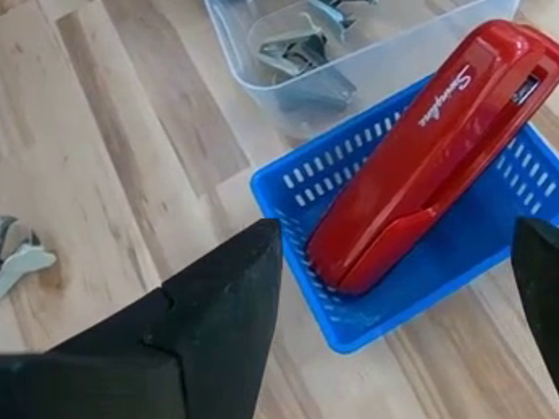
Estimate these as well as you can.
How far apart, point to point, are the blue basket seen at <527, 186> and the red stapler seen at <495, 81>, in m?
About 0.102 m apart.

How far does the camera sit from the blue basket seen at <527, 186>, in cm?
It's roughly 31.1 cm from the lens.

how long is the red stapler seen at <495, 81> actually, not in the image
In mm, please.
It's about 167 mm long.

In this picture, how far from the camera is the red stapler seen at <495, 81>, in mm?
Roughly 233 mm.

